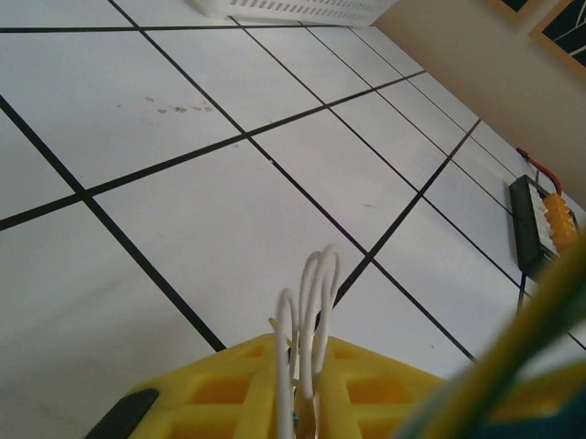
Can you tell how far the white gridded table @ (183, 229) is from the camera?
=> 6.0 in from the camera.
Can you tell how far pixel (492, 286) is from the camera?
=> 9.6 in from the camera.
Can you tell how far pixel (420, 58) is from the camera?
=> 21.8 in from the camera.
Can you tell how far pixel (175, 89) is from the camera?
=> 8.2 in from the camera.
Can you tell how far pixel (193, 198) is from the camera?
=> 6.5 in from the camera.
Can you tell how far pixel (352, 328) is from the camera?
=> 6.5 in from the camera.
